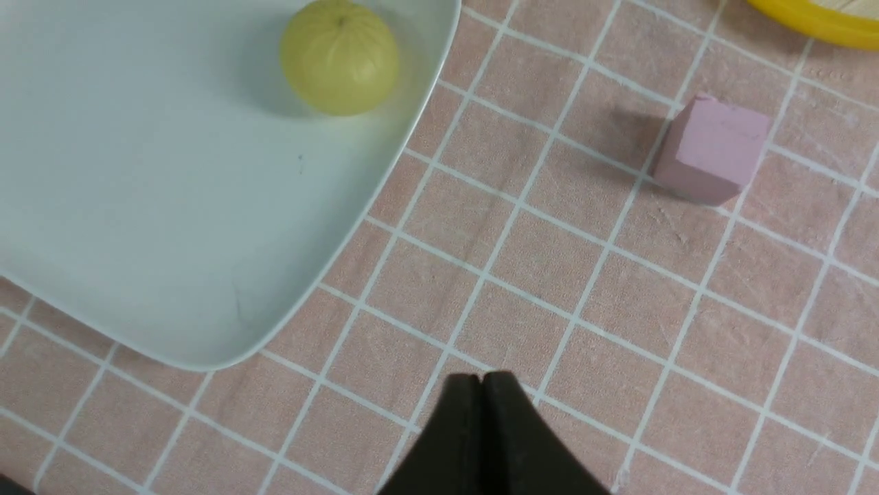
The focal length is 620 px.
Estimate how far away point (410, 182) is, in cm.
32.0
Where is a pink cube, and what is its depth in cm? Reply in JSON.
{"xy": [709, 157], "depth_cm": 28.0}
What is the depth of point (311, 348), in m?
0.309
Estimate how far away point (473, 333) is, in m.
0.306
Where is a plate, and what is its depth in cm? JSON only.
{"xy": [190, 190], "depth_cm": 31.8}
